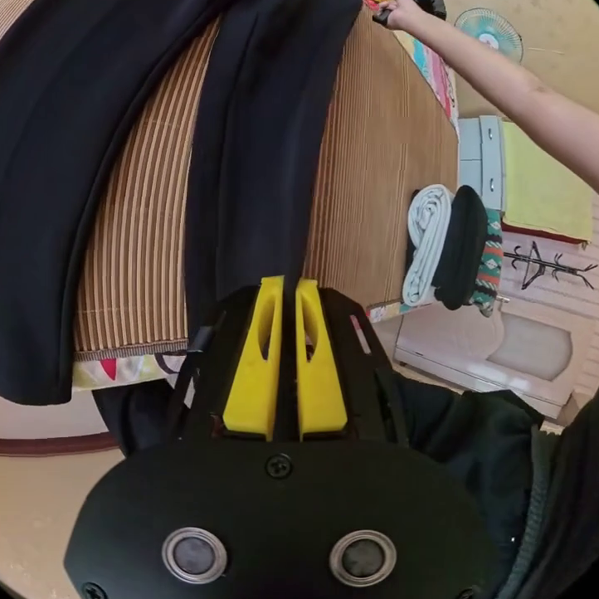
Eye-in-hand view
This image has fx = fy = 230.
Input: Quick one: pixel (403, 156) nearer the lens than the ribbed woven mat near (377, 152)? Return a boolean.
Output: false
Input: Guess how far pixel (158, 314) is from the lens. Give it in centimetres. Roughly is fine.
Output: 23 cm
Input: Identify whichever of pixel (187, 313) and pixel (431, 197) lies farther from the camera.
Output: pixel (431, 197)
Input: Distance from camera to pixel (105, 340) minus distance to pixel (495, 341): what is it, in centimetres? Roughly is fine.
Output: -183 cm
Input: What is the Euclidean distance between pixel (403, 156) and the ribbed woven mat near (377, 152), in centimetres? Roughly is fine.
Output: 14 cm
